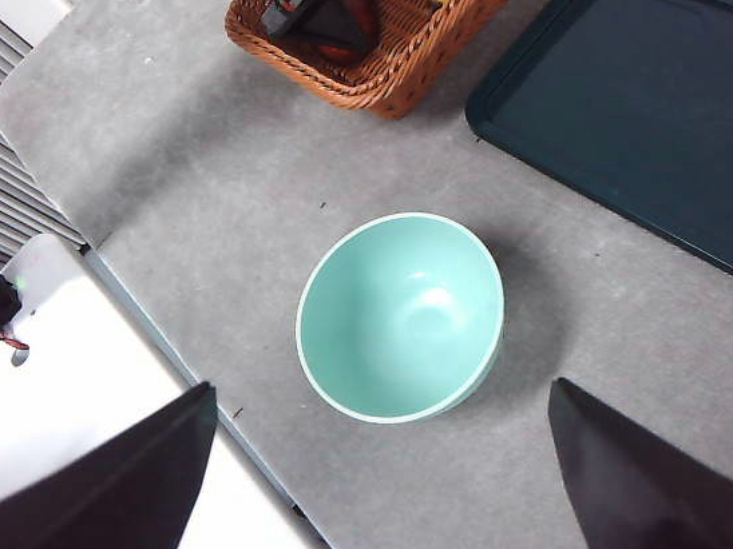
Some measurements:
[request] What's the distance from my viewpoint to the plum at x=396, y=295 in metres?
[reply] No plum visible
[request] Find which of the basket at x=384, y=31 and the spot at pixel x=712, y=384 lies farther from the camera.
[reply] The basket at x=384, y=31
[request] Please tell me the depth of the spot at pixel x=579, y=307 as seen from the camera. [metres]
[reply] 0.341 m
